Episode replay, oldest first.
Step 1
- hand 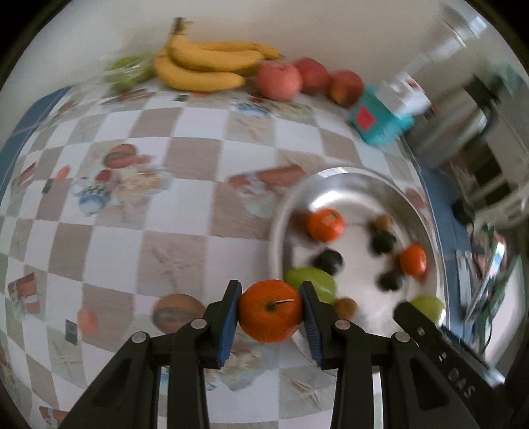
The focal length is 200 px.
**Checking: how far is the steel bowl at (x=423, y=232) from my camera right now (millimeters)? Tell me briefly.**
Maybe 214 mm.

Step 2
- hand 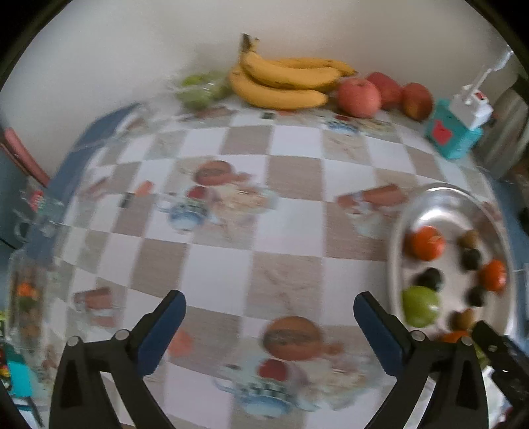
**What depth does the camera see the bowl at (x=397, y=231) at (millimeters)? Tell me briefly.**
Roughly 153 mm.

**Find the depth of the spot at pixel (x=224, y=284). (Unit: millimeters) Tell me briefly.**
Maybe 179 mm.

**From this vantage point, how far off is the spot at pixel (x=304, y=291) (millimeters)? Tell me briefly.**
Maybe 171 mm.

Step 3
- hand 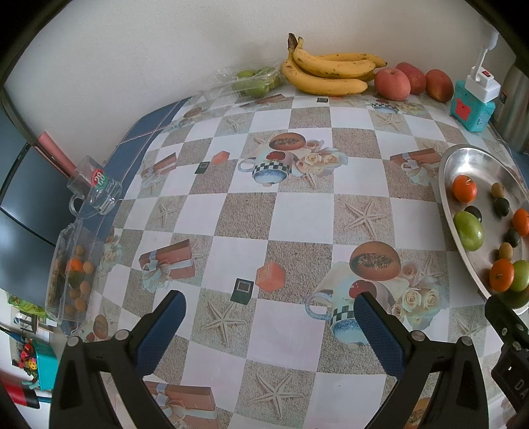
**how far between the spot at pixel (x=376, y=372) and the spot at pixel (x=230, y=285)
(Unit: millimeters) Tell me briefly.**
Roughly 171 mm.

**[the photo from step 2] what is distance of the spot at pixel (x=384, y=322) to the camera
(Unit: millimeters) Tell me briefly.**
About 73 mm.

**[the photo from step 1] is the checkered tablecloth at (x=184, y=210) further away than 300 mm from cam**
no

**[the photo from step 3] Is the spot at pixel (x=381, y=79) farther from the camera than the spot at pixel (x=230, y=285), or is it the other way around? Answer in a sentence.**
The spot at pixel (x=381, y=79) is further.

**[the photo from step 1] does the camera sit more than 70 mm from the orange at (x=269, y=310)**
yes

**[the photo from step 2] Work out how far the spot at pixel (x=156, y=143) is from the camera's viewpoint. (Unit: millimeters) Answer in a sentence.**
That's 279 mm.

